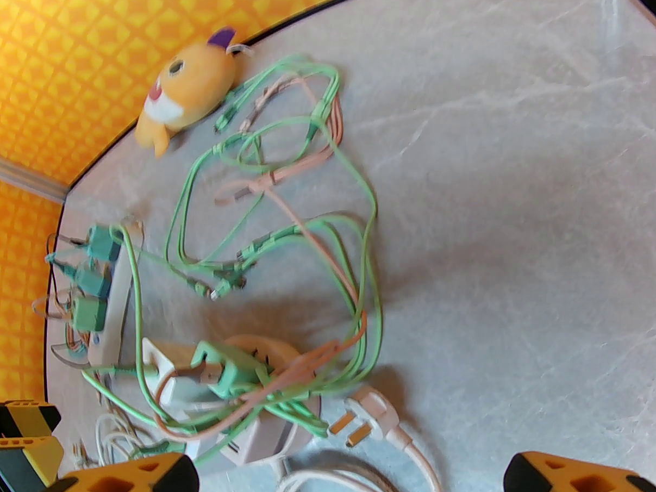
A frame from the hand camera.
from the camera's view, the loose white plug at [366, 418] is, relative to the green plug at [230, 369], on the right.
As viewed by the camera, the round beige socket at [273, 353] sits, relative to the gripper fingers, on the left.
